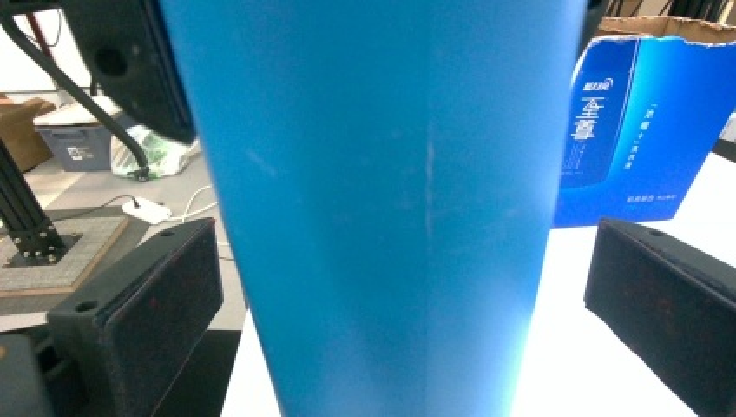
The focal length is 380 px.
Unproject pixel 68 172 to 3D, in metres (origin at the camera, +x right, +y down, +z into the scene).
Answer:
(-2.056, -0.253, 2.578)

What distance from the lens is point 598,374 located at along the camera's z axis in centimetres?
23.9

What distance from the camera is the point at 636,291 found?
0.080 metres

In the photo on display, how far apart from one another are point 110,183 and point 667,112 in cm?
280.5

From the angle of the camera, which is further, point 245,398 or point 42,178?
point 42,178

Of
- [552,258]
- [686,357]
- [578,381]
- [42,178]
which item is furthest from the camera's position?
[42,178]

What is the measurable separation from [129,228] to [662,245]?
2155mm

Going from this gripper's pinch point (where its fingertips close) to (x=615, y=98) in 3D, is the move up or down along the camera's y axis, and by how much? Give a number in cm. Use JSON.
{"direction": "up", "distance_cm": 9.6}

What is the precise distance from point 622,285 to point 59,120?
3288 millimetres

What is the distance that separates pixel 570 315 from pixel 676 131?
7.06 inches

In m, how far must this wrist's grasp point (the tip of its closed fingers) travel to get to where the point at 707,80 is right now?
0.326

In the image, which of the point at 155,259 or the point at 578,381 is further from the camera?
the point at 578,381

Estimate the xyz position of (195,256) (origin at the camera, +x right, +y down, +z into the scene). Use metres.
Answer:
(-0.036, 0.010, 0.080)

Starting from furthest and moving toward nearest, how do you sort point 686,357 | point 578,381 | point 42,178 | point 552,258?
point 42,178
point 552,258
point 578,381
point 686,357

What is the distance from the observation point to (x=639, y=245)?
0.258 feet

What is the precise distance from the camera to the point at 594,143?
0.313 meters

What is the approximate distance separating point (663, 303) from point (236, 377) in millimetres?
254

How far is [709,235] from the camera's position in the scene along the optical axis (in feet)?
1.138

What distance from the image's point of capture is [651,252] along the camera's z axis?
0.076m

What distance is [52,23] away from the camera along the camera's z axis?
8.569ft

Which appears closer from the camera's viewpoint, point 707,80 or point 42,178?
point 707,80

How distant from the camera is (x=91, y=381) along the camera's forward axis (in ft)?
0.184

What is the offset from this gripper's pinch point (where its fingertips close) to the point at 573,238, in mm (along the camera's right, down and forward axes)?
(186, 19, 242)

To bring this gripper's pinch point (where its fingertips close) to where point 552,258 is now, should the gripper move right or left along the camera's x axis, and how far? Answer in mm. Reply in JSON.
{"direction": "right", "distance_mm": 158}

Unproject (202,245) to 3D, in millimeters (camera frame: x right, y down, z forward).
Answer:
(-36, 8, 83)

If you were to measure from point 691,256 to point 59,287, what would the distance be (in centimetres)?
194.3

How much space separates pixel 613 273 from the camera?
86 millimetres
